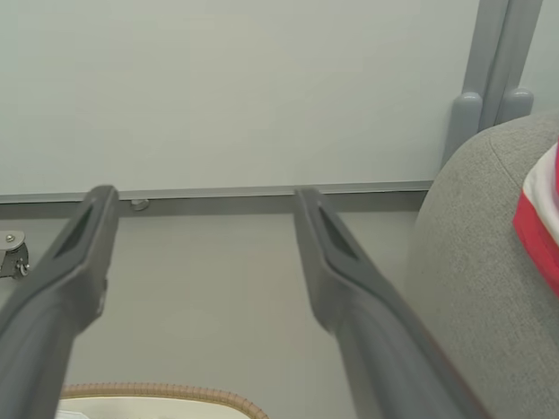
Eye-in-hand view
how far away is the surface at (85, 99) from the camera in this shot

61.3 centimetres

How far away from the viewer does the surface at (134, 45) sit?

56.7 centimetres

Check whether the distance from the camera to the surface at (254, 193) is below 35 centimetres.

No

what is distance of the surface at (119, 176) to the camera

70.9 centimetres

